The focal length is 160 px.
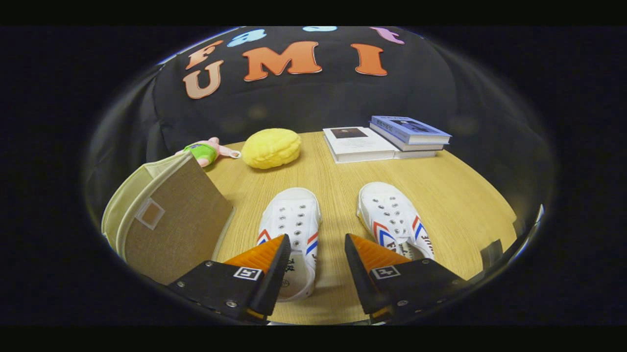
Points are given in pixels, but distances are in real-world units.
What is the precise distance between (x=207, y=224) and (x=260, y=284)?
19.0 centimetres

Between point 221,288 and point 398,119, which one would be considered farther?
point 398,119

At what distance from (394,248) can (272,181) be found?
30.8 centimetres

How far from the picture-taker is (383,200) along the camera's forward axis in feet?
0.733

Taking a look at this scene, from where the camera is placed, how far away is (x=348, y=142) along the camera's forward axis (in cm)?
45.6

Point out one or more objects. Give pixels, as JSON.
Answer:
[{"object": "wooden table", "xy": [456, 195]}]

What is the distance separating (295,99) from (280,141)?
1.452 ft

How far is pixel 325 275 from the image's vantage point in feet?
0.570

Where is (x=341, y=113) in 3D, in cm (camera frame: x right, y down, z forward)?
(11.6, -39.0, 71.4)

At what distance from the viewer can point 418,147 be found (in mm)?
381

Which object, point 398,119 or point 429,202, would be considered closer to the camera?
point 429,202

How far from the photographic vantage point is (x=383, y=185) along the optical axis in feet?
0.825

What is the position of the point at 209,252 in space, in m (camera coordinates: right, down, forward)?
(-0.165, 0.121, 0.180)

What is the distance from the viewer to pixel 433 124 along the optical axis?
738mm

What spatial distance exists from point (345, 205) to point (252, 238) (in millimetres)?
173

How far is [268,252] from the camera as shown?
10.8 centimetres

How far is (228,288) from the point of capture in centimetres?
5.2

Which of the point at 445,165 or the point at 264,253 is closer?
the point at 264,253
